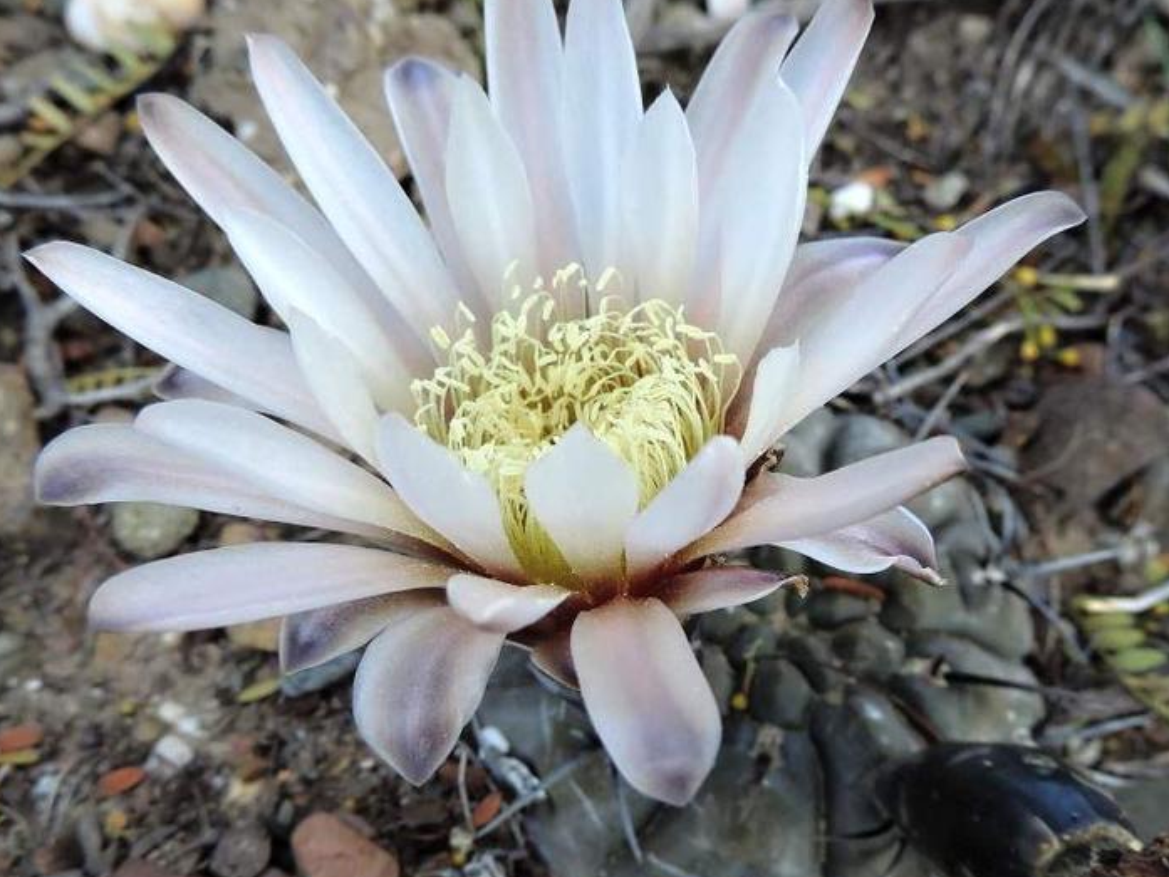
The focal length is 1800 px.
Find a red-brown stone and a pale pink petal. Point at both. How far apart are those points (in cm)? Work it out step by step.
Red-brown stone: at (346, 871), depth ≈ 13.4 cm
Pale pink petal: at (254, 582), depth ≈ 10.3 cm
Offset across the image ≈ 2.2 cm
Depth offset = 13.4 - 10.3 = 3.1 cm
Distance = √(offset across the image² + depth offset²) = √(2.2² + 3.1²) = 3.8 cm
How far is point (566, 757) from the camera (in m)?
0.131
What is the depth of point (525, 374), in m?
0.126
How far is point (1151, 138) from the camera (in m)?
0.181
